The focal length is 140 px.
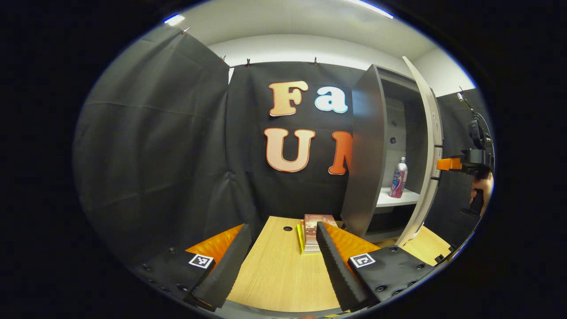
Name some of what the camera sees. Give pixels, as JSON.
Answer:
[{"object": "bench", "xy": [274, 270]}, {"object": "cabinet door", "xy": [431, 149]}]

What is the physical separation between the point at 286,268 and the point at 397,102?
1218 millimetres

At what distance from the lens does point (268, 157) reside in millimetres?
976

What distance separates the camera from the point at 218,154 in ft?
2.851

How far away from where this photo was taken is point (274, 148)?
96.5cm

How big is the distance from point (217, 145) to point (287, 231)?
30.20 inches

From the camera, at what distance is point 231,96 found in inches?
36.53

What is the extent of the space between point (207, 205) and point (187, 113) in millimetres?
631

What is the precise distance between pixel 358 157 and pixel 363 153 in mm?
64

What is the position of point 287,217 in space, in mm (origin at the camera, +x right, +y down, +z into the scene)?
(11, 477, 1008)

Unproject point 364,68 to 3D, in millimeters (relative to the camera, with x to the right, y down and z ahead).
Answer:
(703, -946, 864)

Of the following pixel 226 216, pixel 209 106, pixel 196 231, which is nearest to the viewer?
pixel 196 231

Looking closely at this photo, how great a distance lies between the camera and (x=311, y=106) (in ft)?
3.032

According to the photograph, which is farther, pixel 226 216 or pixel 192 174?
pixel 226 216

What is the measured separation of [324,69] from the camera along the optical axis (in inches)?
34.96

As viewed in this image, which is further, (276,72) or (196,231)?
(276,72)

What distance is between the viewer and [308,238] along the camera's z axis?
21.63 inches

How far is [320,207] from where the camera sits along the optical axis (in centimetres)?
97.1
